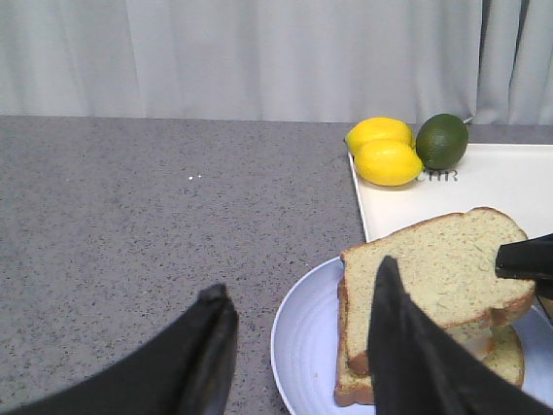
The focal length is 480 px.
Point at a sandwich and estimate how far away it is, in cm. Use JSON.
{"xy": [445, 253], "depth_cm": 35.2}
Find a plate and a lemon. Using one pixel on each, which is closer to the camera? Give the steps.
Plate: pixel (303, 342), depth ≈ 38.3 cm
Lemon: pixel (387, 162), depth ≈ 57.1 cm
Comparison: 38.3 < 57.1
Closer: plate
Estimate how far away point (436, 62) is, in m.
0.718
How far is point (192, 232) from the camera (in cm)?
51.3
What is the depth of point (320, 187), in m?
0.600
